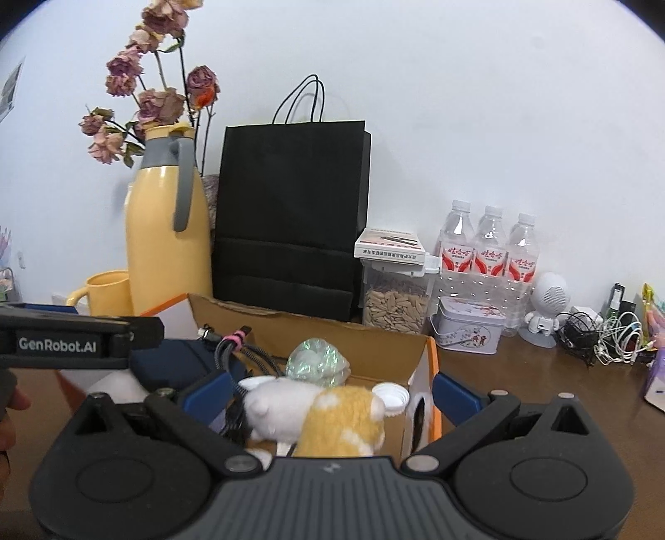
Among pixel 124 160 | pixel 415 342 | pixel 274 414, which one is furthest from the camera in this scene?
pixel 124 160

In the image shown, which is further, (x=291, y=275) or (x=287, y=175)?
(x=291, y=275)

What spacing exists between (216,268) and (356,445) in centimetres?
44.4

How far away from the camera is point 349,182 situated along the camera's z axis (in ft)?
1.408

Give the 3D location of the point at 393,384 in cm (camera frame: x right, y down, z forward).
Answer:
(6.7, 9.5, 33.2)

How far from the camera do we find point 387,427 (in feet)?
0.957

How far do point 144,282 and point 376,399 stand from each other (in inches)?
14.33

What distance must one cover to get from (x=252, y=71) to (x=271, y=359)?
0.577 metres

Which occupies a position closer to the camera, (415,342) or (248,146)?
(415,342)

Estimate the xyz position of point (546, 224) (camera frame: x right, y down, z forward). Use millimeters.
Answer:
(408, -145, 477)

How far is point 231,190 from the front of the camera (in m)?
0.486

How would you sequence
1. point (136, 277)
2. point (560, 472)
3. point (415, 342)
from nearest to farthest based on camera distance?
point (560, 472), point (415, 342), point (136, 277)

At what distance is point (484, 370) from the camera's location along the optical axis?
1.307 feet

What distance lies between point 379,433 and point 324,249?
321 mm

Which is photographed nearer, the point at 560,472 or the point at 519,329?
the point at 560,472

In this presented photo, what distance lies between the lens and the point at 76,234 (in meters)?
0.754

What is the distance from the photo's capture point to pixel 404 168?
514 mm

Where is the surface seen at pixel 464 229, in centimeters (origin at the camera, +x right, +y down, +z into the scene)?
(22.7, -12.2, 49.4)

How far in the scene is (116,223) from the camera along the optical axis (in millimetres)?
696

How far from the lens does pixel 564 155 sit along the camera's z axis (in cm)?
42.3

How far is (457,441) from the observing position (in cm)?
6.3

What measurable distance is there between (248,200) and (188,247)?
0.140 m

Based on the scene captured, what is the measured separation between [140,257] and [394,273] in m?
0.374
